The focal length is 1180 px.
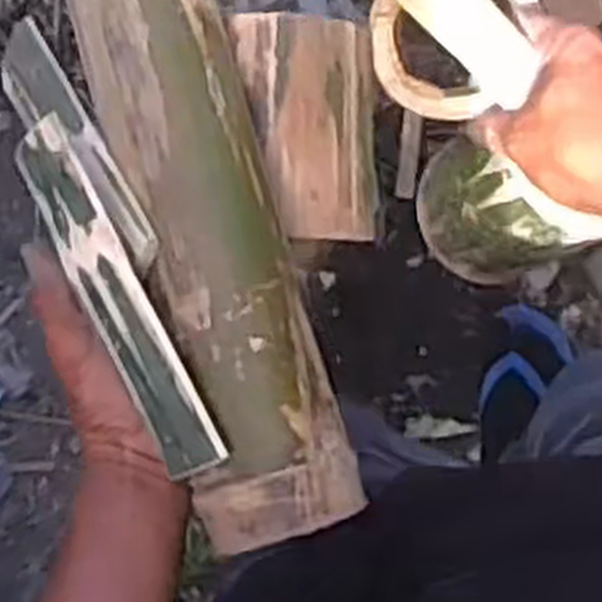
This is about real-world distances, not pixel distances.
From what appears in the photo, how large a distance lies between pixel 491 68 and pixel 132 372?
0.760 ft

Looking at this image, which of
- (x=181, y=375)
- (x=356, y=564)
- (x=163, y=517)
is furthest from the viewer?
(x=356, y=564)

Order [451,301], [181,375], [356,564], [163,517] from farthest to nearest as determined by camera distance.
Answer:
[451,301], [356,564], [163,517], [181,375]

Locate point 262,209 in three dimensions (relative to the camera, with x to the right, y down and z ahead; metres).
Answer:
(-0.018, -0.041, 0.526)

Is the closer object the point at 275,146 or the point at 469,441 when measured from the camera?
the point at 275,146

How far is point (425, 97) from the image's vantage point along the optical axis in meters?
0.62

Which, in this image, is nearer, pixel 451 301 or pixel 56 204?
pixel 56 204

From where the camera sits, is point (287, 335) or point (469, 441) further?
point (469, 441)

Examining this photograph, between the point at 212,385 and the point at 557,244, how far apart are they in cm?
22.7

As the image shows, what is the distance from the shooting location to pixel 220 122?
1.732ft

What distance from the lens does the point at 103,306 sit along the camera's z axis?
1.665 feet

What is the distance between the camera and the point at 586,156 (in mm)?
519

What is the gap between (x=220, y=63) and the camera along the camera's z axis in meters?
0.54

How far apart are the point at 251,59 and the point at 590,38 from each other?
160 mm

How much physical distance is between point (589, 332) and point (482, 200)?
31.94 inches

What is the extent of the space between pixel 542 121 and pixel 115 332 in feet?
0.71

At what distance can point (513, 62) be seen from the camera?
57.3 cm

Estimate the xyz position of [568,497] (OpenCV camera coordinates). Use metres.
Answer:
(0.139, 0.102, 0.616)

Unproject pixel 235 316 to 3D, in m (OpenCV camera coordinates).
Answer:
(-0.028, 0.007, 0.509)

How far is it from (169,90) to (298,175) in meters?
0.08

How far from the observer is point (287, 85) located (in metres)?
0.58

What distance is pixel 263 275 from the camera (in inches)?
20.46

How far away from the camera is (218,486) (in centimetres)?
50.2
